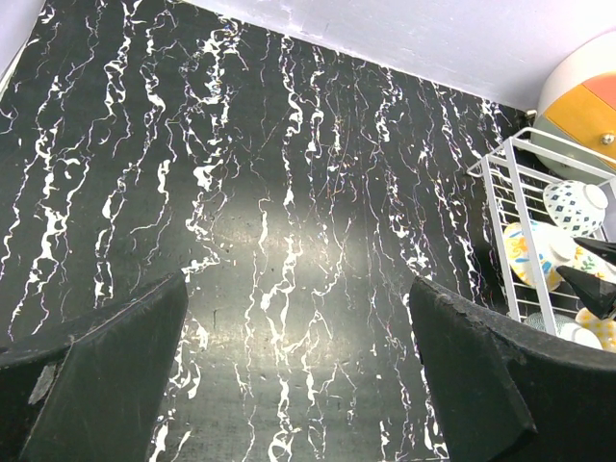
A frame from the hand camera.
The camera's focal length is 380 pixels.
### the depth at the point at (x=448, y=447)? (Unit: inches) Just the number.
4.4

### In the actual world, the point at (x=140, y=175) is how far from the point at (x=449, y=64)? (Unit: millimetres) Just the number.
659

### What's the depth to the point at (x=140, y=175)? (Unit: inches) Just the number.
19.3

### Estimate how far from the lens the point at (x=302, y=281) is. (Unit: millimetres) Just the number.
509

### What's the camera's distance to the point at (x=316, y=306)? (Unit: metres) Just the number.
0.501

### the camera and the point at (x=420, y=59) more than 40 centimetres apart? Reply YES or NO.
YES

